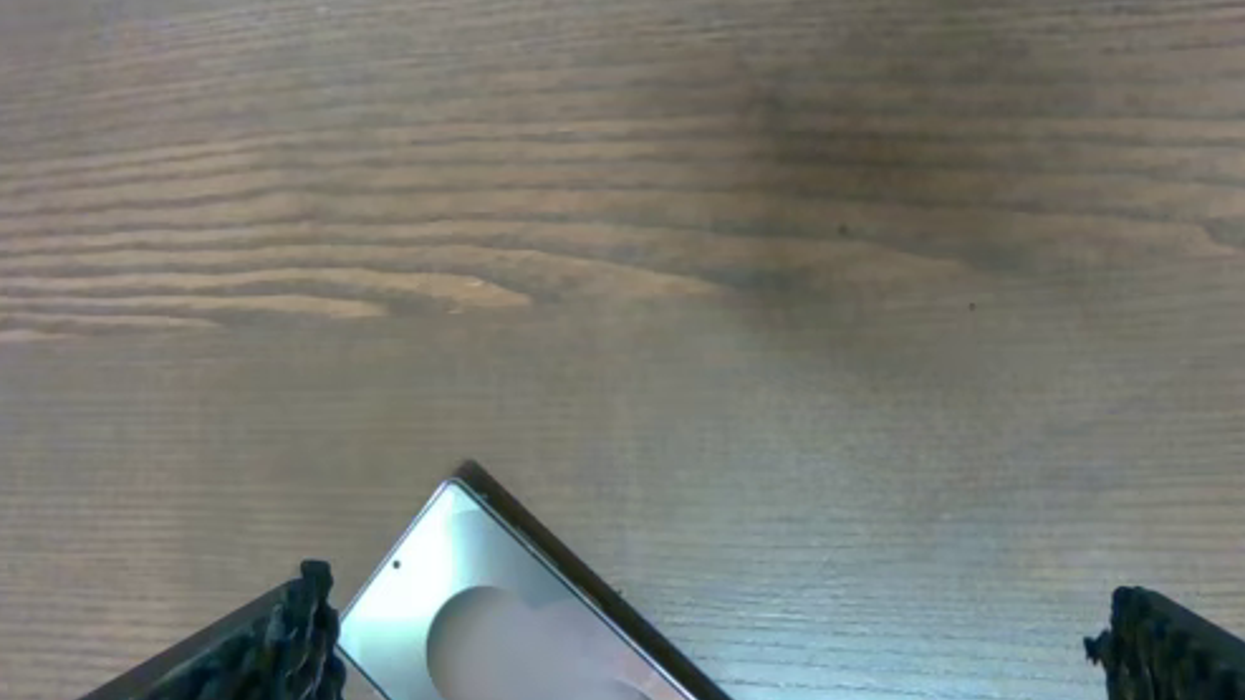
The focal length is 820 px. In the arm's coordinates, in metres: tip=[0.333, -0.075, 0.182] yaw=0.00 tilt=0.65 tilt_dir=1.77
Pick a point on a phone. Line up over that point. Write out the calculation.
Phone: at (559, 678)
Going straight down, the gripper lands at: (819, 543)
Offset right in the picture ≈ -0.089 m
Offset up in the picture ≈ -0.047 m
Picture right, in the arm's axes = (cos(yaw), sin(yaw)) = (cos(0.00), sin(0.00)) = (1.000, 0.000)
Picture up, in the arm's axes = (-sin(yaw), cos(yaw)) = (0.000, 1.000)
Move = offset right · picture right + offset up · picture up = -0.089 · (1.000, 0.000) + (-0.047) · (0.000, 1.000) = (-0.089, -0.047) m
New position = tip + move = (0.333, -0.075) + (-0.089, -0.047) = (0.244, -0.122) m
Distance to move = √((-0.089)² + (-0.047)²) = 0.101 m
Lined up to begin with (within 0.02 m)? 0.101 ≥ 0.02, so no
